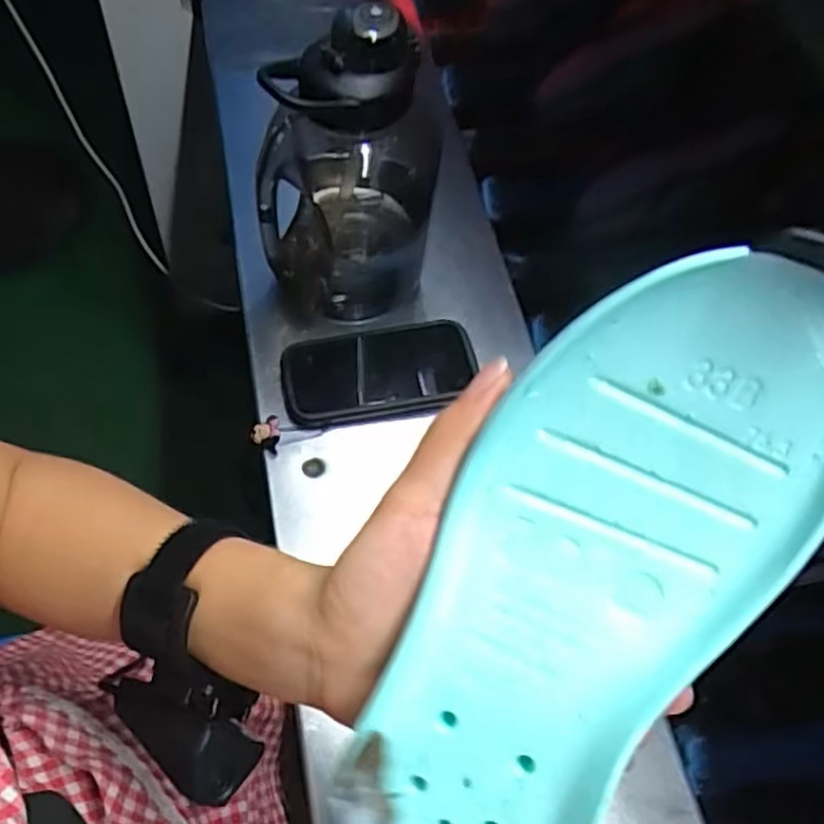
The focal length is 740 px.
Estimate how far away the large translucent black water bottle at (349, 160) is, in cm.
56.2
